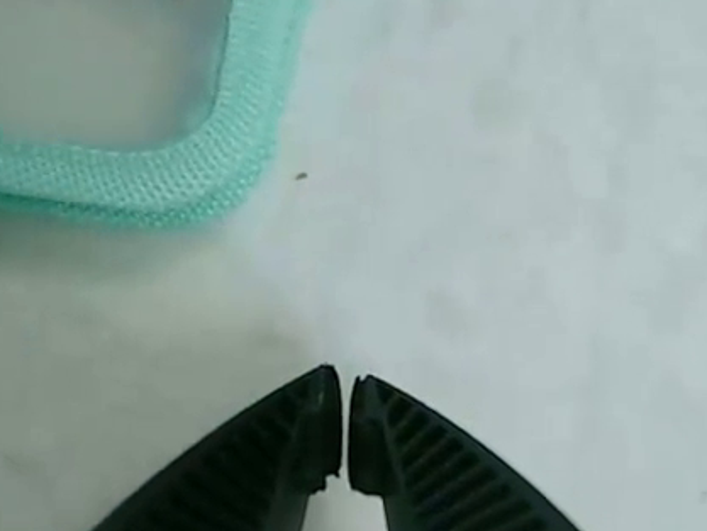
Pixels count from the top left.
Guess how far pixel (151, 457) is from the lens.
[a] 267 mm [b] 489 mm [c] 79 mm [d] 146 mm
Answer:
[d]
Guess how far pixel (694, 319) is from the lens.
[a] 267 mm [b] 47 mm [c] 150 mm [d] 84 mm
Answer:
[c]
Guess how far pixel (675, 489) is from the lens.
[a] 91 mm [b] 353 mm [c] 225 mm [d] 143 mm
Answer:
[d]
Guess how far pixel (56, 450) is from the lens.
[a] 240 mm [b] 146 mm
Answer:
[b]
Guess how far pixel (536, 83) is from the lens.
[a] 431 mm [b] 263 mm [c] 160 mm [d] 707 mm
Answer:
[c]
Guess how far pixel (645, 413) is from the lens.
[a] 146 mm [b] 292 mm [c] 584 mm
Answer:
[a]
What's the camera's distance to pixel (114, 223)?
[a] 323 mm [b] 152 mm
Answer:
[b]
